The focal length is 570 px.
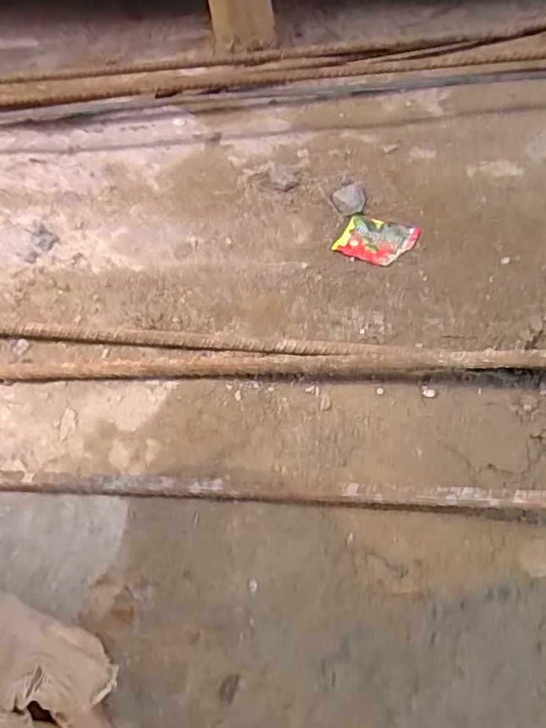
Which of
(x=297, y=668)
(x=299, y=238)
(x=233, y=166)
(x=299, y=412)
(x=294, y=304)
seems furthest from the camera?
(x=233, y=166)

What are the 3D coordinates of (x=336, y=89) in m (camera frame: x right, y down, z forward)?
(0.072, -0.313, 0.647)

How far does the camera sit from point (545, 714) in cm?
32.2

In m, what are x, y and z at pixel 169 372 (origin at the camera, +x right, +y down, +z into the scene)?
(-0.078, 0.006, 0.427)

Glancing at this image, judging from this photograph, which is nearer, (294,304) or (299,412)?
(299,412)

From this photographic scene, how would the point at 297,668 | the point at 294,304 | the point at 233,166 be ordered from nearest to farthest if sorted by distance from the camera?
the point at 297,668 < the point at 294,304 < the point at 233,166

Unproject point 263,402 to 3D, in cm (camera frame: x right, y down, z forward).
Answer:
(-0.7, 2.9, 42.6)

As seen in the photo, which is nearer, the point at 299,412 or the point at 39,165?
the point at 299,412

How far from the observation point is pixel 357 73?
0.647m

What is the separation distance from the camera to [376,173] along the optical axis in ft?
1.899

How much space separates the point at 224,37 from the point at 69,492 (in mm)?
579

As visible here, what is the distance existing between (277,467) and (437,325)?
177 millimetres

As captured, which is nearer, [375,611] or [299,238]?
[375,611]

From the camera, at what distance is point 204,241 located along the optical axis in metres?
0.538

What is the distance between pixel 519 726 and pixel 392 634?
82 mm

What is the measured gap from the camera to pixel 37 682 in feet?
0.891

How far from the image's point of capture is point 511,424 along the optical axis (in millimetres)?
416

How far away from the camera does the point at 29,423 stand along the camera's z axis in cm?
43.2

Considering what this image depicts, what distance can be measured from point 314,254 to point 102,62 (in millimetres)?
441

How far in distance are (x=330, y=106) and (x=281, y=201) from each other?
16.4cm

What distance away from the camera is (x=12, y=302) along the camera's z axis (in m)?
0.507

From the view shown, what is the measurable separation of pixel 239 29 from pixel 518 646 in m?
0.701

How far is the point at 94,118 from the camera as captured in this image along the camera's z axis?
67.7 centimetres
